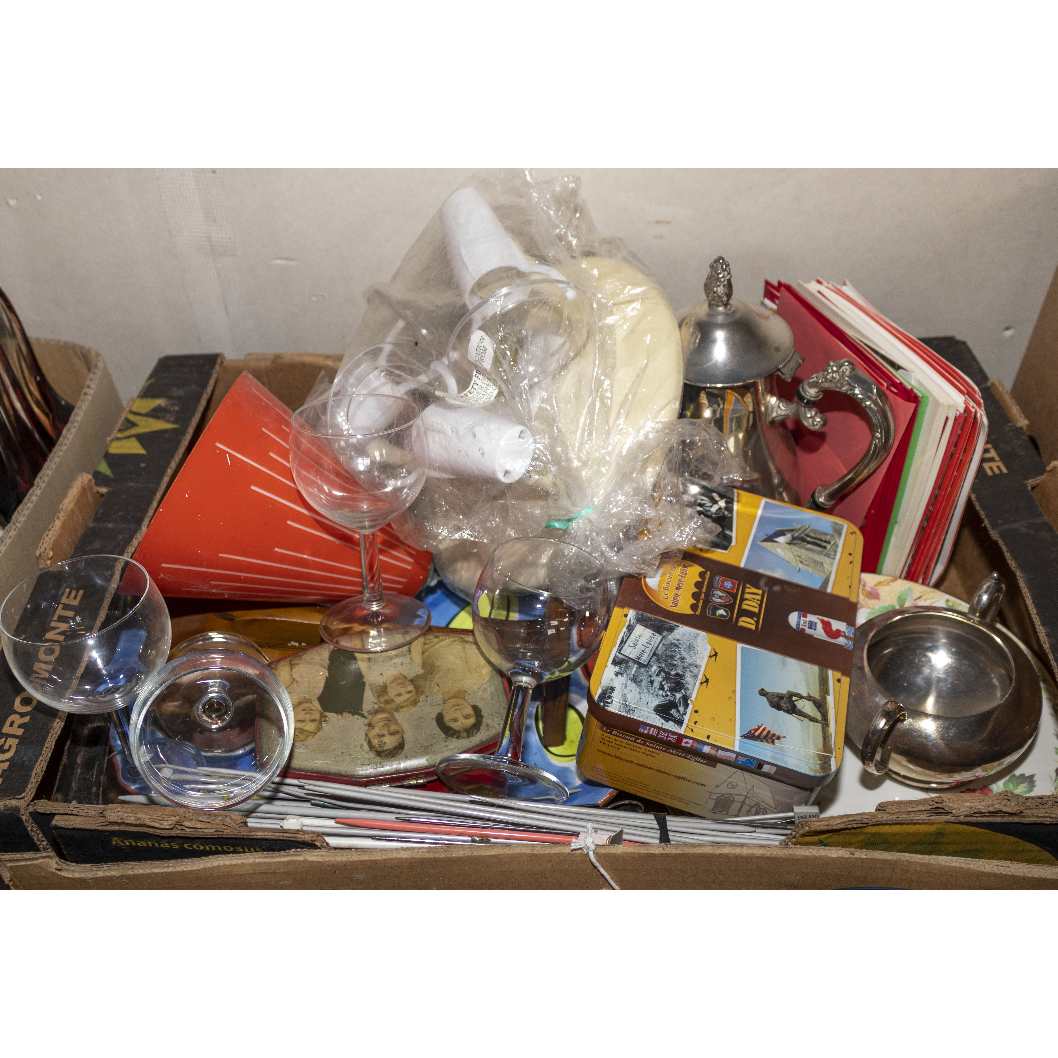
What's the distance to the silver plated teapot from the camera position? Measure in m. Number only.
0.821
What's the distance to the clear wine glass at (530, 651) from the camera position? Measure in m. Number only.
0.722
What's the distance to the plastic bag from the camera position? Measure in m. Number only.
0.758
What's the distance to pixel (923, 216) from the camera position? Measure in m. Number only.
0.943
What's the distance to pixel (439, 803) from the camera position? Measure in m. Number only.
0.725
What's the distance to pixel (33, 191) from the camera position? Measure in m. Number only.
0.935
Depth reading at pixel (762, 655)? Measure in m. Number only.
0.739
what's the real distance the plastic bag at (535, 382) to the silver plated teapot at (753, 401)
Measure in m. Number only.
0.159
